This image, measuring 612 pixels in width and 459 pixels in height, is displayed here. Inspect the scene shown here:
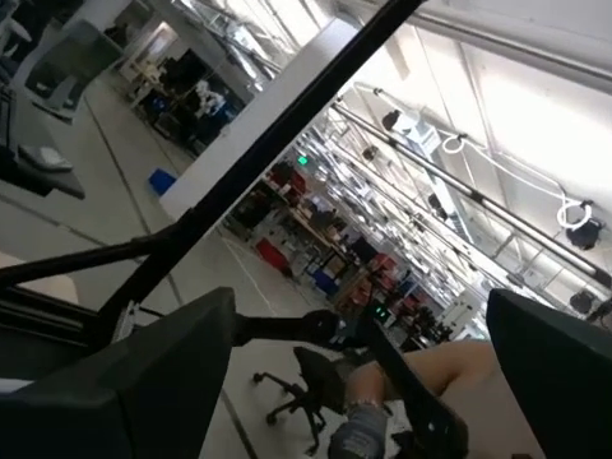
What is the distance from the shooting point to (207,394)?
88 millimetres

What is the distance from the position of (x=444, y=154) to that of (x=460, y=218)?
828mm

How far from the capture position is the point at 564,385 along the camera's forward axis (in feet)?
0.24

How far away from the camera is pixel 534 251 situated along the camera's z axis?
4.77 metres

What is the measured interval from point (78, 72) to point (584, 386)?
306.2 centimetres

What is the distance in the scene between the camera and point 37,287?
70.7 cm

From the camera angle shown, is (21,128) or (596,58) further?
(596,58)

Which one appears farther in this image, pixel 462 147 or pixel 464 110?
pixel 462 147

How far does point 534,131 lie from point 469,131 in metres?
0.89

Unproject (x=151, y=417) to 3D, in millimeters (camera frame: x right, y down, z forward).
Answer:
(-25, 30, 67)

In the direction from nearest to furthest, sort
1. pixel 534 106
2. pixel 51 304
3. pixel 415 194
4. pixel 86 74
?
pixel 51 304 < pixel 86 74 < pixel 534 106 < pixel 415 194

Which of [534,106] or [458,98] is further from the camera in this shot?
[458,98]

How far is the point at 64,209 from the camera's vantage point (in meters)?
2.87

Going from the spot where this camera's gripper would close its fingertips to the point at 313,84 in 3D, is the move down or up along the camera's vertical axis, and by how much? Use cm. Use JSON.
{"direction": "up", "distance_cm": 25.1}

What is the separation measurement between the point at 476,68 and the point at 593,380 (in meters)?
3.96

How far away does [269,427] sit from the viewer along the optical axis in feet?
8.52

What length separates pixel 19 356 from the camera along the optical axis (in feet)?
1.91

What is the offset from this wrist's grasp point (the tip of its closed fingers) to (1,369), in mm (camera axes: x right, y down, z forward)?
(-408, 160, 438)

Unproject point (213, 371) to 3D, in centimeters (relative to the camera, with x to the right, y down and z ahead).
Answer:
(-2.0, 3.1, 9.1)

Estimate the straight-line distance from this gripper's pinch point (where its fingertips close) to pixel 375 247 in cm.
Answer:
530.4

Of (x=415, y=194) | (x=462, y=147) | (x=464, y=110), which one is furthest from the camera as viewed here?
(x=415, y=194)

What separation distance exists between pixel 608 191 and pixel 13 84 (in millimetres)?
3965

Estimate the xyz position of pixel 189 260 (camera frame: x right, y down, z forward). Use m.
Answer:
(-1.020, 0.275, 3.683)

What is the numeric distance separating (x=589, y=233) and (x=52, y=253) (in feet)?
14.05

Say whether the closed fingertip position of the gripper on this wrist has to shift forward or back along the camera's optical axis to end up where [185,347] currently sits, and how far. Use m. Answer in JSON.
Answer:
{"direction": "back", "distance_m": 0.031}

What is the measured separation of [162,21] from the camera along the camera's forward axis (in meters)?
5.20

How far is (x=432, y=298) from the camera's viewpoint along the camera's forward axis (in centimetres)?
508.1
